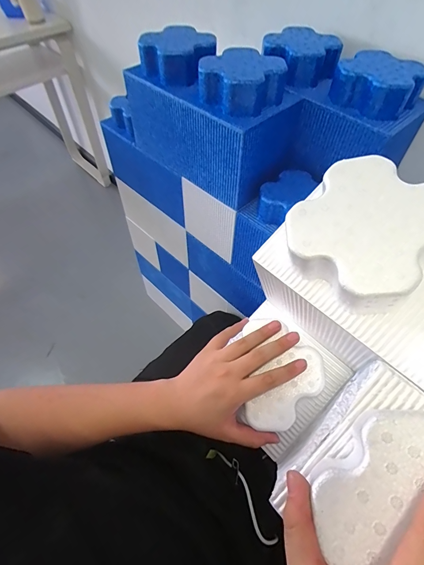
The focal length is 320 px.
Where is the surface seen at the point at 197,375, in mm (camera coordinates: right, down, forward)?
(-17, 113, 382)

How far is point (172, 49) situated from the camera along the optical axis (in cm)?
51.4

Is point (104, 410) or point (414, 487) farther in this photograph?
point (104, 410)

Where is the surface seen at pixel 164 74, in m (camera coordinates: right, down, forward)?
(-0.082, -0.356, 0.539)

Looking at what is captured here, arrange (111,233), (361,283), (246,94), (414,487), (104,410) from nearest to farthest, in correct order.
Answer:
(414,487)
(361,283)
(104,410)
(246,94)
(111,233)

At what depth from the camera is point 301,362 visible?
1.228 feet

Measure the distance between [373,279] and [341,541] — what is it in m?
0.176

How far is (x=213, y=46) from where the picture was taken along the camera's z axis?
53.5 cm

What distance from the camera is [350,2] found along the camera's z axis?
0.534 meters

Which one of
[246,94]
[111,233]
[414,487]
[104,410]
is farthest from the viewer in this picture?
[111,233]

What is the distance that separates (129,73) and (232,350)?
526 millimetres

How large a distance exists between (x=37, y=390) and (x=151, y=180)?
53.4 cm

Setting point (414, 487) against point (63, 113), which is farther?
point (63, 113)

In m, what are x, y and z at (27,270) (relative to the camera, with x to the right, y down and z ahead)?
(-0.927, -0.059, 1.582)

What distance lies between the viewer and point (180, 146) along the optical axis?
0.590 meters

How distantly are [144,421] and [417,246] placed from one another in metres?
0.332

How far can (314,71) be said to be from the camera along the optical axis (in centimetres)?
52.3

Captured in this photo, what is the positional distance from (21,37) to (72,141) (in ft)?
2.229

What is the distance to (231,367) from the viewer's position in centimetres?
37.3

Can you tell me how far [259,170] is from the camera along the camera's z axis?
568 mm

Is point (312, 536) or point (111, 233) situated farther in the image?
point (111, 233)

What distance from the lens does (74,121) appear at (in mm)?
1734

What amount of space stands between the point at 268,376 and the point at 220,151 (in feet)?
1.194
